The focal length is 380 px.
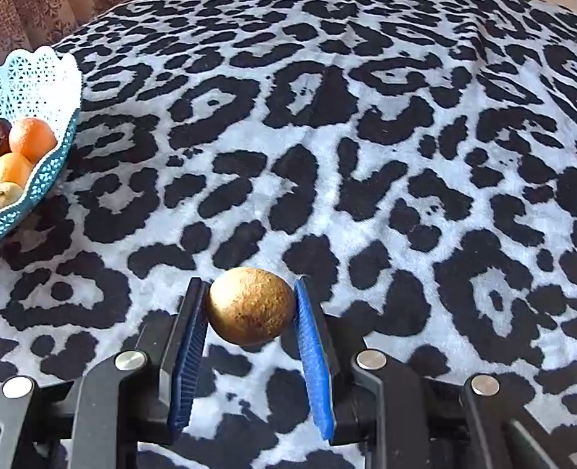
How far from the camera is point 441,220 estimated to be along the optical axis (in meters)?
0.195

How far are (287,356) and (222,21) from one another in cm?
33.9

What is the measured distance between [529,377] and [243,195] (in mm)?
182

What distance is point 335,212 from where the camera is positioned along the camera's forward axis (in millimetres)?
205

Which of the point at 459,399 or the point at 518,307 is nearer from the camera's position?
the point at 459,399

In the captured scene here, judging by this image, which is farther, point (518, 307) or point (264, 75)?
point (264, 75)

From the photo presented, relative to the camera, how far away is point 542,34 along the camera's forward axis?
0.971ft

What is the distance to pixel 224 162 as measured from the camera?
0.232 m

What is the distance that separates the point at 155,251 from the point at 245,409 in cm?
10.0

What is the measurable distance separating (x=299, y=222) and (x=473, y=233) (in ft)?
0.313

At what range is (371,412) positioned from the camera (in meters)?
0.074

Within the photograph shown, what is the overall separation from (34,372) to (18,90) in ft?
0.859

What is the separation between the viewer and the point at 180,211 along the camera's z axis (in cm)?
21.4

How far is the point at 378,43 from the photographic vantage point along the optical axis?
0.292 m

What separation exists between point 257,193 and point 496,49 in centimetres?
26.2

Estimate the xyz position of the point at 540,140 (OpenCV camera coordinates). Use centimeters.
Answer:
(17.6, -5.8, 21.4)

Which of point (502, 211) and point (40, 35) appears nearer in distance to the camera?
point (502, 211)

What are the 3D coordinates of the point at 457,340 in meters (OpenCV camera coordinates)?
(0.078, 0.050, 0.159)

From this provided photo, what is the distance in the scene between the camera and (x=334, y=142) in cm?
23.4

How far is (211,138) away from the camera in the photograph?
244 mm

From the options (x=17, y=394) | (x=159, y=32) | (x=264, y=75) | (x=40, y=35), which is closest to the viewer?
(x=17, y=394)

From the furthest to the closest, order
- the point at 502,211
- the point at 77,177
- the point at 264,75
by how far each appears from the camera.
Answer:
1. the point at 264,75
2. the point at 77,177
3. the point at 502,211

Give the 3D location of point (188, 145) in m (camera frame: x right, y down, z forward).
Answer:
(-0.067, -0.060, 0.243)
